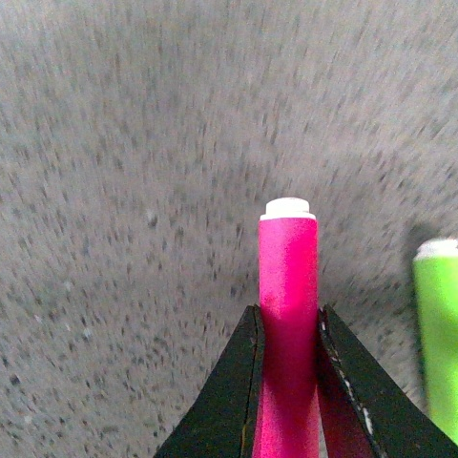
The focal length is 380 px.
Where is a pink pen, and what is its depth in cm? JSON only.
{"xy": [287, 419], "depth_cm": 8.6}
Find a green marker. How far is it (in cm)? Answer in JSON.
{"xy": [442, 271], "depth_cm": 11.8}
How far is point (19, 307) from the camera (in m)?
0.14
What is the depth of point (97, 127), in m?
0.15
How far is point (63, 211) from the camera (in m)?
0.14
